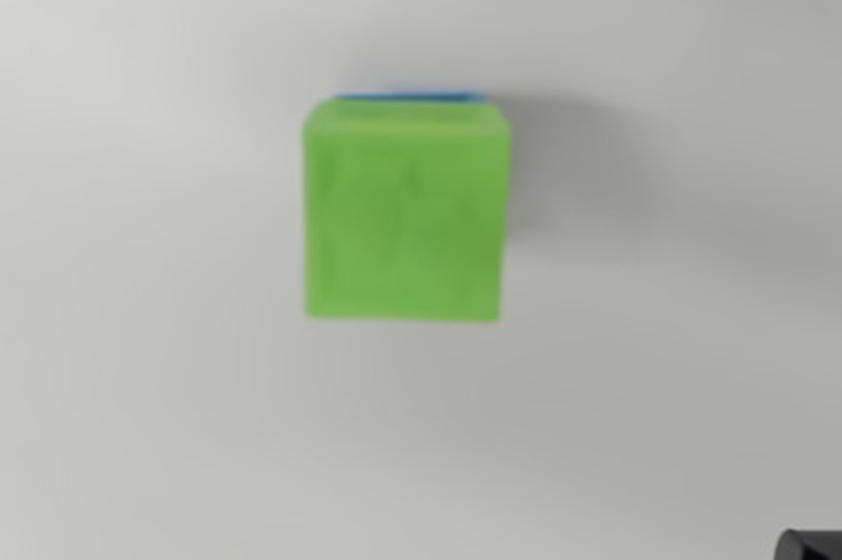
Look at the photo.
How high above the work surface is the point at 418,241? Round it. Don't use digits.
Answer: eleven centimetres
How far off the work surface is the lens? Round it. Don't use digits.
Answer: thirty-six centimetres
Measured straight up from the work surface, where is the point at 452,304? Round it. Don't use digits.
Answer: eleven centimetres
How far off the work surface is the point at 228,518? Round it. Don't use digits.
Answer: zero centimetres
